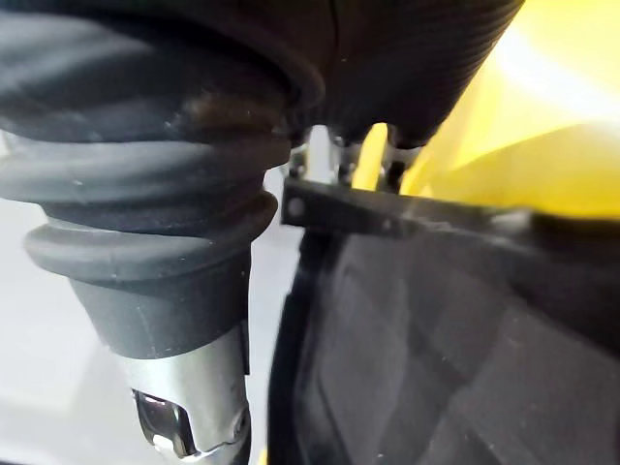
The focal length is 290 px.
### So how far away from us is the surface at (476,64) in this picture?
6.9 cm

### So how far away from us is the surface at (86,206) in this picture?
4.8 cm

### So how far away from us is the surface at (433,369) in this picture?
7.9 cm

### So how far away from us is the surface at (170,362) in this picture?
7.0 cm

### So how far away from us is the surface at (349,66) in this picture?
6.5 cm

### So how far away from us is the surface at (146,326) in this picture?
6.4 cm

